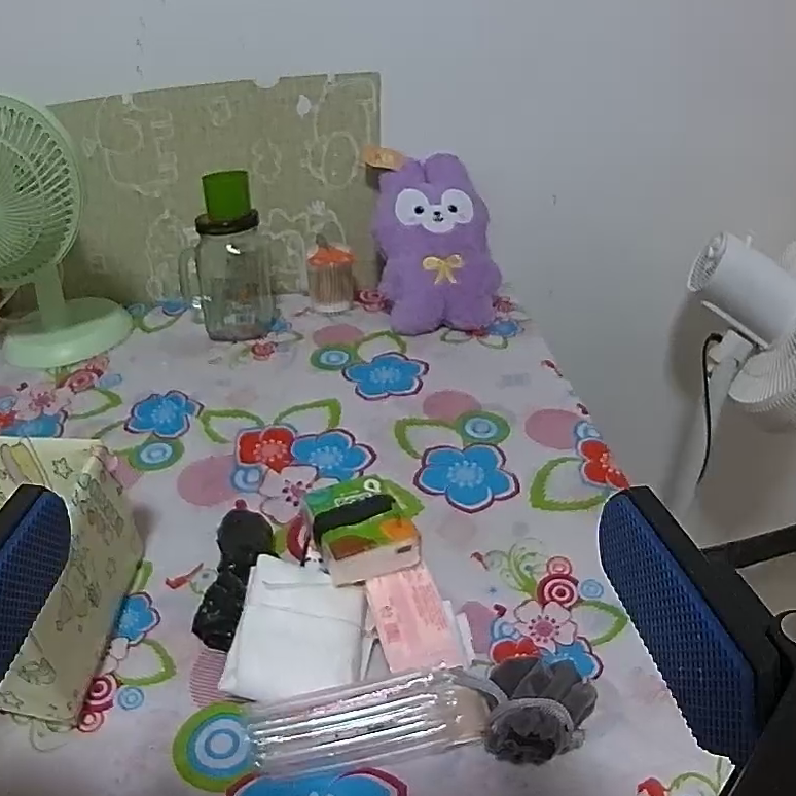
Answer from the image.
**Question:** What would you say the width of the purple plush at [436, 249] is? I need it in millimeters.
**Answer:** Around 130 mm across.

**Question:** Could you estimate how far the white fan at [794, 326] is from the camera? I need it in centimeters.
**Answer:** Somewhere near 64.3 cm.

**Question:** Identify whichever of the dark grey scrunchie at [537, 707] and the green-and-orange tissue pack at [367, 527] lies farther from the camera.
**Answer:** That's the green-and-orange tissue pack.

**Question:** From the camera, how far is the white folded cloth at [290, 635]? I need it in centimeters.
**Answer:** Depth: 30.3 cm.

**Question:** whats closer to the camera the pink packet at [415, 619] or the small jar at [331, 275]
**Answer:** It looks like the pink packet is nearer.

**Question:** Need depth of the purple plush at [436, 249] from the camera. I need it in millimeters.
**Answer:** 696 mm or so.

